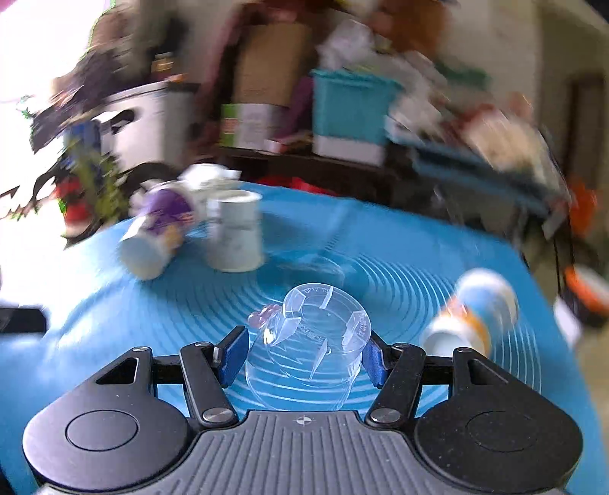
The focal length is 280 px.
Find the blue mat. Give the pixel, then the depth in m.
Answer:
[95, 305], 0.183 m

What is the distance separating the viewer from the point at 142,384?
6.3 cm

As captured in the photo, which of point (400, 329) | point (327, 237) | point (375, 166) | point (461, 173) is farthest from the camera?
point (375, 166)

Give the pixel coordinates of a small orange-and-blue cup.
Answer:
(472,315)

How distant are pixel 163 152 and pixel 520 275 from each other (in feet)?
4.690

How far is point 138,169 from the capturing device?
0.682 meters

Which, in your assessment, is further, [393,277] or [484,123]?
[484,123]

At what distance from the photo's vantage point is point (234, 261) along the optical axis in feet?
0.841

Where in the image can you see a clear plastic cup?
(316, 342)

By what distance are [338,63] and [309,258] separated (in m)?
0.950

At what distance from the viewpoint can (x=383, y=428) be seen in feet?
0.177

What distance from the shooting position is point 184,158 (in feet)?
4.118

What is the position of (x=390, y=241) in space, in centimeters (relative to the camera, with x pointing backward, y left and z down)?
(-33.7, -10.4, -3.2)

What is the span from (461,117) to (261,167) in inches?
36.78

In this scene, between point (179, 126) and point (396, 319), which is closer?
point (396, 319)

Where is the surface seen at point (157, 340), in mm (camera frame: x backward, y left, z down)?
(-165, 97, 47)

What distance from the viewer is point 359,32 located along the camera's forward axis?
720 mm

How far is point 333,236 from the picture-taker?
0.334m

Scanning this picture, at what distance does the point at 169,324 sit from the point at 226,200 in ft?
0.390

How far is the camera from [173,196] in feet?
0.883
